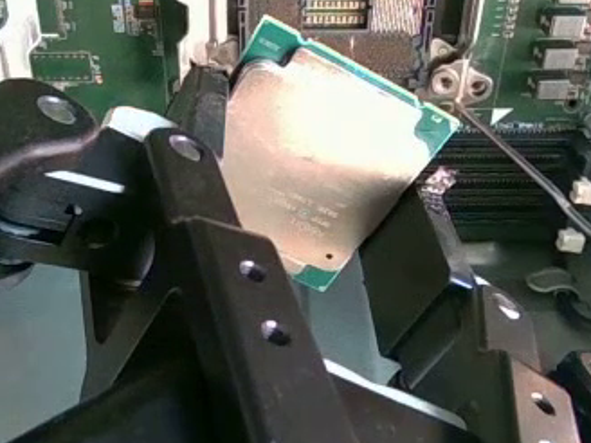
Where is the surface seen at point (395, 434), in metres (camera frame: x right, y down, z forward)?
(0.012, 0.025, 0.085)

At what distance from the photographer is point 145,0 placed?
21.2 cm

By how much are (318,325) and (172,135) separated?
13.7cm

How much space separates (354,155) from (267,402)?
0.09m

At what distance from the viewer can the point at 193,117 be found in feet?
0.40

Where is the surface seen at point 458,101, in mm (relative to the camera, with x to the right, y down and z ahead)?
(52, -38, 230)

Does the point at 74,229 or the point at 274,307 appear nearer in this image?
the point at 274,307

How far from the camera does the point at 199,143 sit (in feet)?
0.37

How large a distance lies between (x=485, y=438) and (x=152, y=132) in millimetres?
64

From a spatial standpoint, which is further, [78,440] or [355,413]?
[355,413]

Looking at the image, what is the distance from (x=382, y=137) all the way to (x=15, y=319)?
0.502 ft

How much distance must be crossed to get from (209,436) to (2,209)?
0.157ft

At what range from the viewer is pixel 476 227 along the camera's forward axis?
0.27m

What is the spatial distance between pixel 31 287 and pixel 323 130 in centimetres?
15.2

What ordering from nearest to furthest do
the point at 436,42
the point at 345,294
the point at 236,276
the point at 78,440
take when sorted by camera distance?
the point at 78,440
the point at 236,276
the point at 436,42
the point at 345,294

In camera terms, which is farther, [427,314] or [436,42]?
[436,42]

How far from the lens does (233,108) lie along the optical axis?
138mm

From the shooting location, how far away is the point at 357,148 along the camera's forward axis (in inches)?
5.72

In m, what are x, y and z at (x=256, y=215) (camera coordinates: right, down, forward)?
(-0.008, -0.001, 0.153)

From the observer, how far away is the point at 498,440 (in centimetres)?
8.8

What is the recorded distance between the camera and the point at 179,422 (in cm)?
7.0

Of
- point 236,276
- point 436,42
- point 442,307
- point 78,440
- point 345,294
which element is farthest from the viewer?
point 345,294

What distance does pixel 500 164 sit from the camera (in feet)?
0.82
